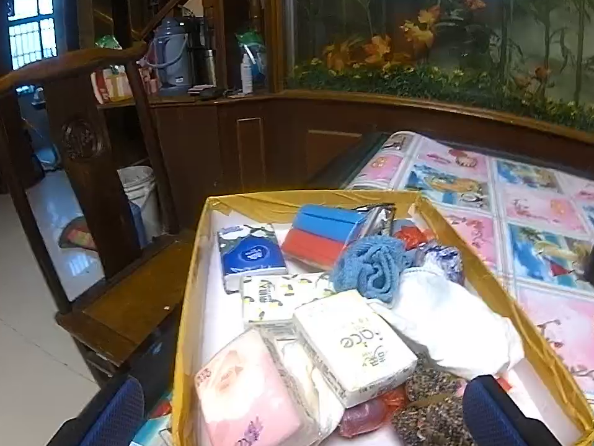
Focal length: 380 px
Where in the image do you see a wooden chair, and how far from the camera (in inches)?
column 106, row 193, 29 in

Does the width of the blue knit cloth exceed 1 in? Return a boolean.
True

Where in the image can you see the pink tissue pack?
column 248, row 415

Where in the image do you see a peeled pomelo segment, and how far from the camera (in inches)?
No peeled pomelo segment visible.

